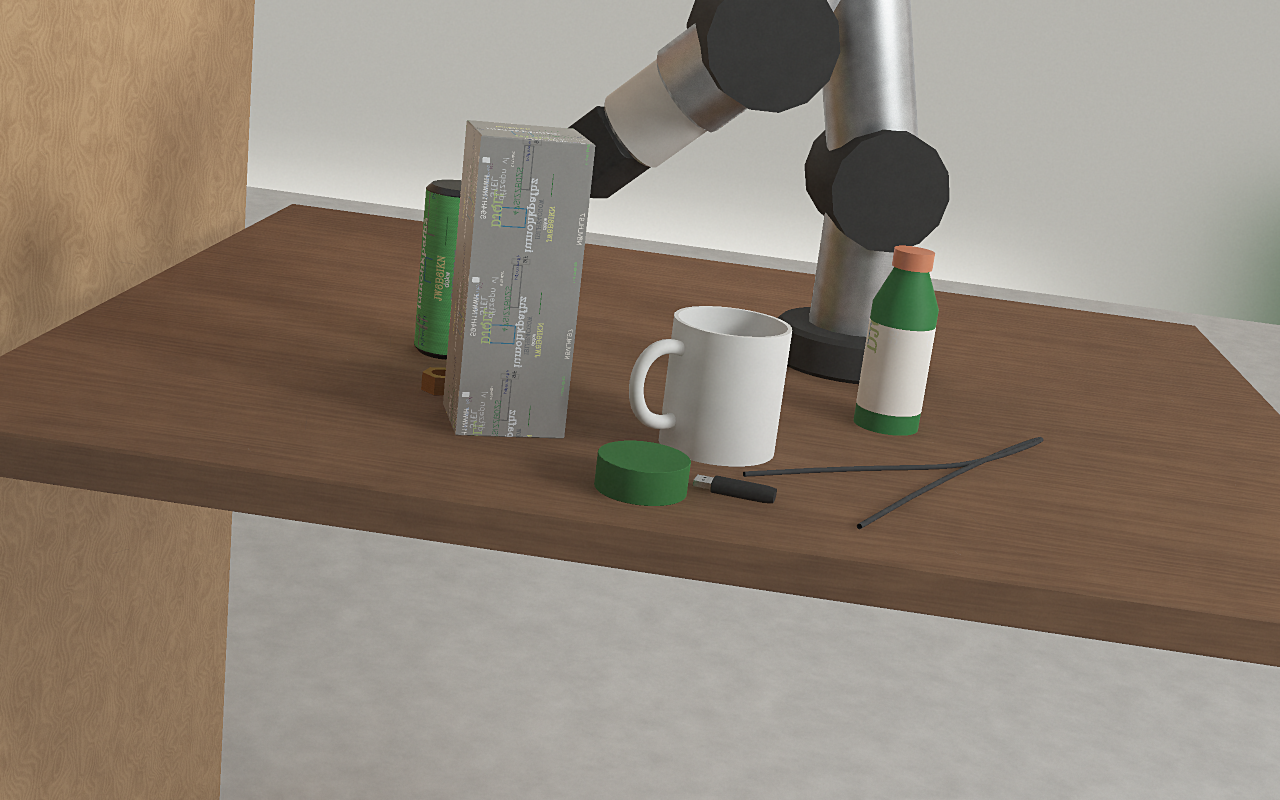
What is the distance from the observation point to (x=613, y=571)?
2.868 meters

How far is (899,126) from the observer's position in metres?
1.293

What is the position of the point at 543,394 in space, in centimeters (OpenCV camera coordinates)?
(-6.5, -0.4, 109.3)

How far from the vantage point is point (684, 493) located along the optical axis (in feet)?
3.338

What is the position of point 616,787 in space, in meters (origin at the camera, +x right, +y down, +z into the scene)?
(-0.032, 0.521, 2.167)

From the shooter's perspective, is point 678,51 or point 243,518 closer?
point 678,51

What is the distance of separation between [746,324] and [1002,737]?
58.54 inches

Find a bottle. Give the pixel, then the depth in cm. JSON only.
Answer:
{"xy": [898, 346], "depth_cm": 118.3}

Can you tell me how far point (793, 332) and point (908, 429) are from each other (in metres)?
0.173

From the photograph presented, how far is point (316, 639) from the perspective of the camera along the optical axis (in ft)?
8.141

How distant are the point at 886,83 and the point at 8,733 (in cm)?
91.3

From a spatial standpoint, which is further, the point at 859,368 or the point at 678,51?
the point at 859,368

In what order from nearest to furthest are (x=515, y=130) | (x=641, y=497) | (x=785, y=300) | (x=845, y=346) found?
(x=641, y=497) < (x=515, y=130) < (x=845, y=346) < (x=785, y=300)

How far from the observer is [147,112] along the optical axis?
58.28 inches

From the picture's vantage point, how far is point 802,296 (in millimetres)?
1621

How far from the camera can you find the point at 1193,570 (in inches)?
39.50

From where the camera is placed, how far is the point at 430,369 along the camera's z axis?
1.181 m

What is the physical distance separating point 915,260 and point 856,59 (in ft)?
0.647
